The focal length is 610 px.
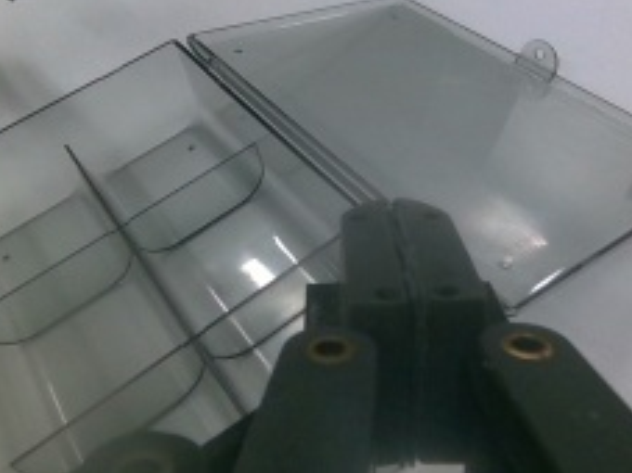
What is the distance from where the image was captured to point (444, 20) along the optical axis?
299 mm

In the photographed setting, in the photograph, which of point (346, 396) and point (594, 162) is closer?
point (346, 396)

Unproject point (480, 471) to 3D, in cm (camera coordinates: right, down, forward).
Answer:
(2.0, 2.8, 7.3)

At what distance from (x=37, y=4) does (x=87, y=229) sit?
22.6 cm

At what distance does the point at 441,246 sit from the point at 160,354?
5.72 inches

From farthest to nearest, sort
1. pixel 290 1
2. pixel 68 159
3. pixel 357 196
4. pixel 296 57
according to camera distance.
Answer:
pixel 290 1, pixel 296 57, pixel 68 159, pixel 357 196

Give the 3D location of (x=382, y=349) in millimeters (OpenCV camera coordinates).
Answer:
(9, 15, 79)

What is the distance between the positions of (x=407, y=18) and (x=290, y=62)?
0.215 ft

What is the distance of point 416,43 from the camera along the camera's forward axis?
29.4 cm

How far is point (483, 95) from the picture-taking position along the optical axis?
0.262 metres

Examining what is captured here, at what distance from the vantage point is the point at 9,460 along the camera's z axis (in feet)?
0.577

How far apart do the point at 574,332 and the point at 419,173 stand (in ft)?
0.283

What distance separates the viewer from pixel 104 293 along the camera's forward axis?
23.2 cm

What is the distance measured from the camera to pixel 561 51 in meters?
0.270

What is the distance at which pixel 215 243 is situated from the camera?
23.7cm

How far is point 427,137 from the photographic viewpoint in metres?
0.253

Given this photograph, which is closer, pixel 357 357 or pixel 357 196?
pixel 357 357

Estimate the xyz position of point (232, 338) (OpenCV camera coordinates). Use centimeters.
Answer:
(-2.8, 3.5, 21.0)

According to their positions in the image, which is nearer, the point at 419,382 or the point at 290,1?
the point at 419,382

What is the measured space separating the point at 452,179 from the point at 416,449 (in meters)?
0.168

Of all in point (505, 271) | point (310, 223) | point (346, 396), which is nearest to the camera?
point (346, 396)

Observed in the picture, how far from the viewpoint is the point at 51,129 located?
24.5 centimetres

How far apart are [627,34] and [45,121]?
25.5 cm
